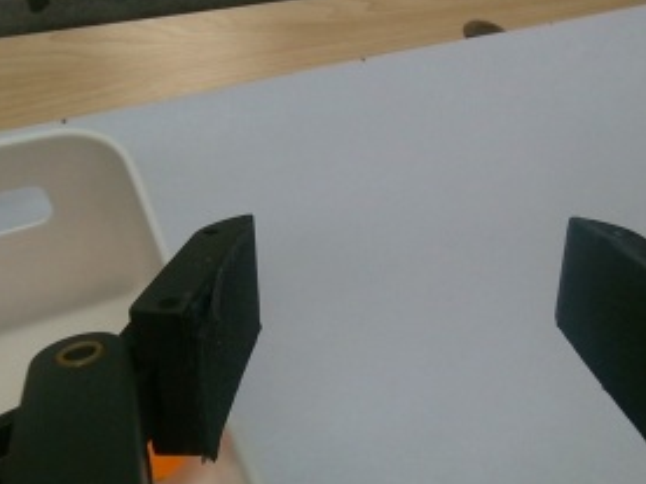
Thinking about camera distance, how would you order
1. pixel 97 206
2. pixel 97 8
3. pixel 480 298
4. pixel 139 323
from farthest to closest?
pixel 97 8 → pixel 480 298 → pixel 97 206 → pixel 139 323

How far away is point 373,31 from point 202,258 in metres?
0.400

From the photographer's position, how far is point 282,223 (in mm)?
293

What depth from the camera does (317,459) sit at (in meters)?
0.228

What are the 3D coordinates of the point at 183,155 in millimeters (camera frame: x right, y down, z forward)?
(-82, -52, 309)

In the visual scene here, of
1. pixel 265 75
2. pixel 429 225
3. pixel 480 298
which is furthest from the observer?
pixel 265 75

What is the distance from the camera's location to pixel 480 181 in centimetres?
33.2

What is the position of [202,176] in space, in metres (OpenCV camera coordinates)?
(-0.070, -0.038, 0.304)

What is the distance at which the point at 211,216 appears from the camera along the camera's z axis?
0.950ft

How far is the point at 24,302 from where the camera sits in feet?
0.755

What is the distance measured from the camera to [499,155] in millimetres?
347

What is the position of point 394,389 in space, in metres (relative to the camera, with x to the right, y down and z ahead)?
(0.036, 0.073, 0.250)

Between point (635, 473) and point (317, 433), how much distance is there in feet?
0.535

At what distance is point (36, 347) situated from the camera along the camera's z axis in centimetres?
23.8

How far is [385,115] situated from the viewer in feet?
1.150

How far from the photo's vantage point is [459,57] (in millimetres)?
399

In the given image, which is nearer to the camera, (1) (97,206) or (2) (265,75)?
(1) (97,206)

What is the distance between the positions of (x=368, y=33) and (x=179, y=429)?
417mm

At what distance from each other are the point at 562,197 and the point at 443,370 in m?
0.161

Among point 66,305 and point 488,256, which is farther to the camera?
point 488,256

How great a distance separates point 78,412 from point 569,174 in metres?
0.360

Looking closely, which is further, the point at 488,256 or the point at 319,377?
the point at 488,256

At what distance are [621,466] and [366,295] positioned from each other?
0.156 meters
